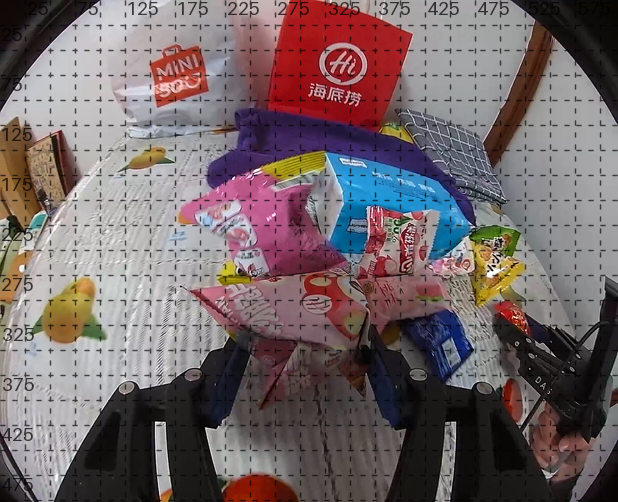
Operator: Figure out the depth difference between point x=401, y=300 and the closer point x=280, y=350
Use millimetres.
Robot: approx. 69 mm
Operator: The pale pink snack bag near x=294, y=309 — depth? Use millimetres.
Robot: approx. 89 mm
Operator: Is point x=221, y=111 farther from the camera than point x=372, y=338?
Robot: yes
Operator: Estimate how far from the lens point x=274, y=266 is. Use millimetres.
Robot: approx. 127 mm
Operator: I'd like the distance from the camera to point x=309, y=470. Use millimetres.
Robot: approx. 99 mm
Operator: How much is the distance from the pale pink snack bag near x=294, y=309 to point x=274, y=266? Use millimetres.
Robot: approx. 43 mm
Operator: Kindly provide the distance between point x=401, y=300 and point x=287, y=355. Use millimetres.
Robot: approx. 103 mm
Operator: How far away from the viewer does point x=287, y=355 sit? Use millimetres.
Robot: approx. 86 mm
